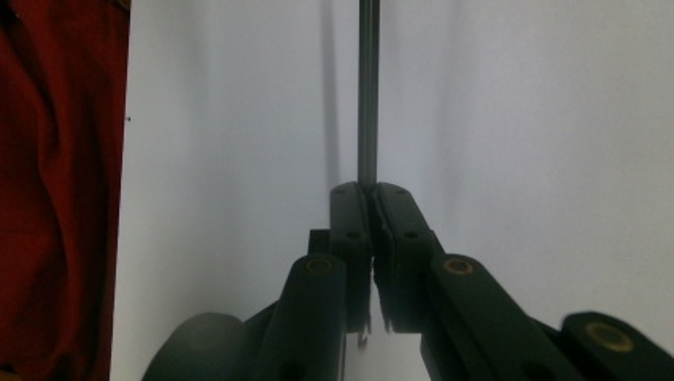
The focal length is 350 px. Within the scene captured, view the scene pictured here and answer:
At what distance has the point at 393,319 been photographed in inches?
3.12

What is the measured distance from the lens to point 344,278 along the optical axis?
0.066m

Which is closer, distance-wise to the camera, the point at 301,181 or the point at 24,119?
the point at 301,181

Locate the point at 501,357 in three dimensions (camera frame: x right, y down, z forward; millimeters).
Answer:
(23, 23, 47)

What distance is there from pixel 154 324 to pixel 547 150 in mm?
195

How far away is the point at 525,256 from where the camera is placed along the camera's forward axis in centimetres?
15.0

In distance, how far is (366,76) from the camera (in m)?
0.096

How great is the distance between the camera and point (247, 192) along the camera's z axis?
16.0 cm

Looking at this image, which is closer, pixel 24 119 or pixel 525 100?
pixel 525 100

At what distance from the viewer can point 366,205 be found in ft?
0.320

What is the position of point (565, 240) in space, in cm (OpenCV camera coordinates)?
(10.0, 2.2, 14.9)

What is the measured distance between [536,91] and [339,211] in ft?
0.395

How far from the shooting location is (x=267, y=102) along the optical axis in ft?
0.530

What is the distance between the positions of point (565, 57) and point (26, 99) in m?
0.286

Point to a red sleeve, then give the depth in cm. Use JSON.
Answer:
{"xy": [54, 191], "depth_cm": 19.9}

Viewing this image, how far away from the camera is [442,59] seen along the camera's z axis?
0.157 meters

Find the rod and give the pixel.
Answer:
[366, 96]

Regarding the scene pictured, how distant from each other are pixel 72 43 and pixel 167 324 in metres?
0.186

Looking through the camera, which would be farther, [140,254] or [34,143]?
[34,143]
